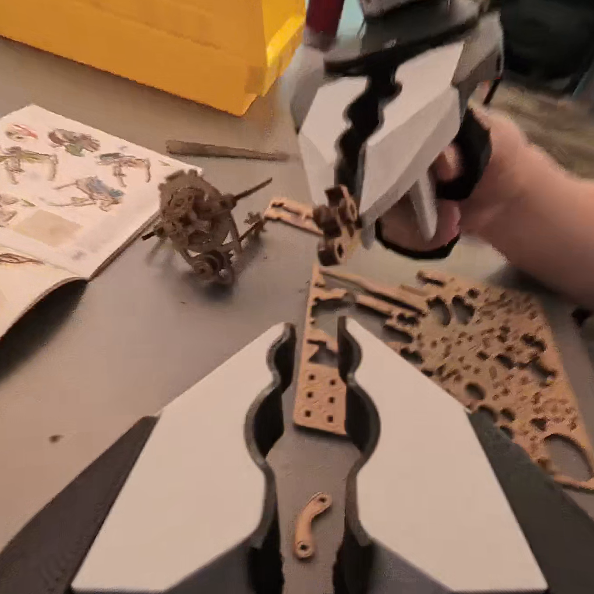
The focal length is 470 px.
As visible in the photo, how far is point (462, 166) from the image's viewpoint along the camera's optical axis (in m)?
0.204

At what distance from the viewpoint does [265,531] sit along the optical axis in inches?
2.66

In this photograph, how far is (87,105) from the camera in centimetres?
42.8

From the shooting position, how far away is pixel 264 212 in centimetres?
36.6

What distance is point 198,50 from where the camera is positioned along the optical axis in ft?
1.471

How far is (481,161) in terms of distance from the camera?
20.3 centimetres

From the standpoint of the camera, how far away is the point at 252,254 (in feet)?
1.079

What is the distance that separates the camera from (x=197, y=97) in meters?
0.479

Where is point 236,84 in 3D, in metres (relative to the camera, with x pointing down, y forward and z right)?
(-0.185, 0.461, -0.053)

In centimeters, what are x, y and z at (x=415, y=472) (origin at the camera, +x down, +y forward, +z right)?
(3.1, 7.7, 2.1)

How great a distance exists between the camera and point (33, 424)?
7.94 inches

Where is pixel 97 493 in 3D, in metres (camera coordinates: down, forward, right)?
(0.033, 0.076, -0.033)
